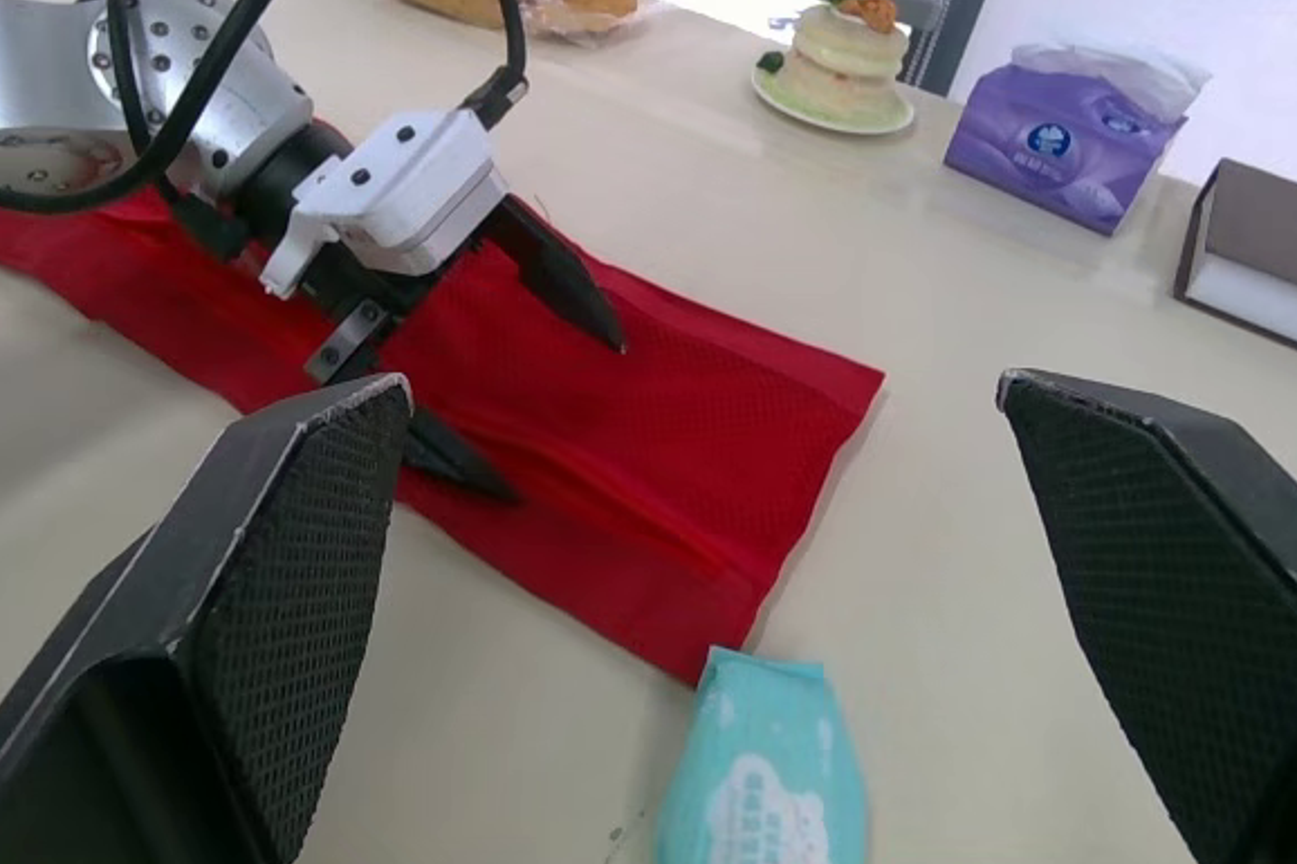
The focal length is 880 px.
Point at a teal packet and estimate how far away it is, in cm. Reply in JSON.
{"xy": [752, 804], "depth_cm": 21.7}
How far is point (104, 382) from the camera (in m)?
0.323
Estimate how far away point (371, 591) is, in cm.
8.7
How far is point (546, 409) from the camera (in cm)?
33.2
